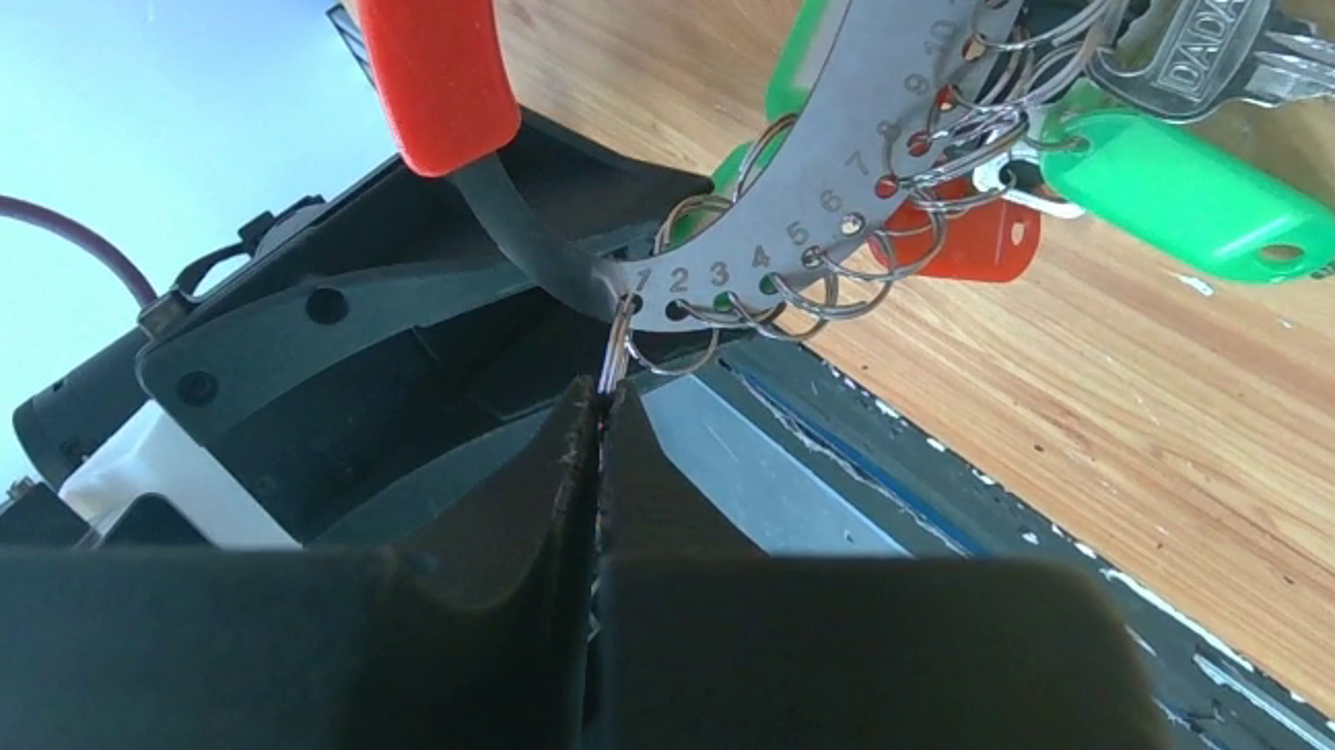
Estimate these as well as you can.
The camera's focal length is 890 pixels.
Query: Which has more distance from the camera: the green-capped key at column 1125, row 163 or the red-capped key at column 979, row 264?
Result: red-capped key
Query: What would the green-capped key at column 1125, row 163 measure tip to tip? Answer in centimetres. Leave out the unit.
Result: 4.8
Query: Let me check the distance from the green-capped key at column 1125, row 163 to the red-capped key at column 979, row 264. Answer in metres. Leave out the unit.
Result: 0.038
